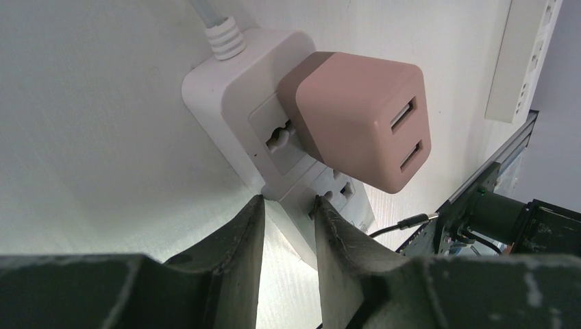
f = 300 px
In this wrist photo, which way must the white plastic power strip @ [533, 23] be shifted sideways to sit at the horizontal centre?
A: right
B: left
B
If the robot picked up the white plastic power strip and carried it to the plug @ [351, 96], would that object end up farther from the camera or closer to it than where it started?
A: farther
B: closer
B
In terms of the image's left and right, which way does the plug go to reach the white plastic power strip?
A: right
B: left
A
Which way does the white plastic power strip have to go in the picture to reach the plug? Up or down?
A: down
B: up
A
